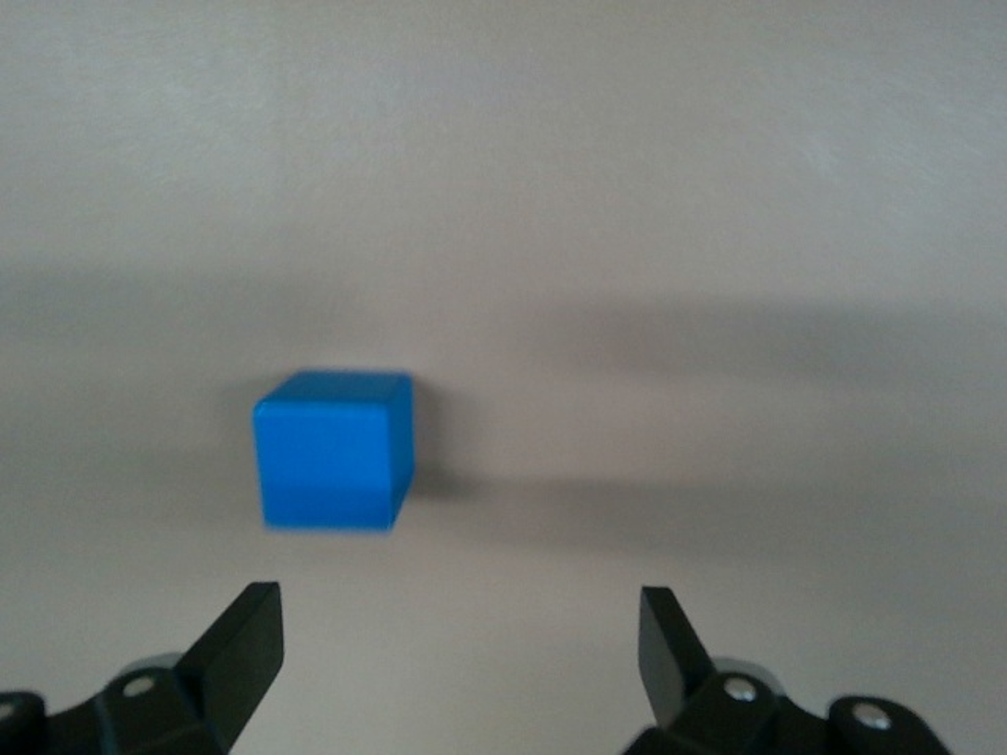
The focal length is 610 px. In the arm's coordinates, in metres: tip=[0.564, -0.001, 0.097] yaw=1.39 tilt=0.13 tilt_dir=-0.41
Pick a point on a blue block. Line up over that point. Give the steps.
Blue block: at (335, 447)
Spot straight below the gripper: (487, 457)
Offset right in the picture ≈ -0.053 m
Offset up in the picture ≈ 0.021 m
Picture right, in the arm's axes = (cos(yaw), sin(yaw)) = (cos(1.39), sin(1.39)) = (0.180, 0.984)
Picture up, in the arm's axes = (-sin(yaw), cos(yaw)) = (-0.984, 0.180)
Move = offset right × picture right + offset up × picture up = -0.053 × (0.180, 0.984) + 0.021 × (-0.984, 0.180) = (-0.030, -0.048) m
New position = tip + move = (0.564, -0.001) + (-0.030, -0.048) = (0.534, -0.049) m
Length of the move = √((-0.030)² + (-0.048)²) = 0.057 m
Already lined up (within 0.02 m)? 0.057 ≥ 0.02, so no
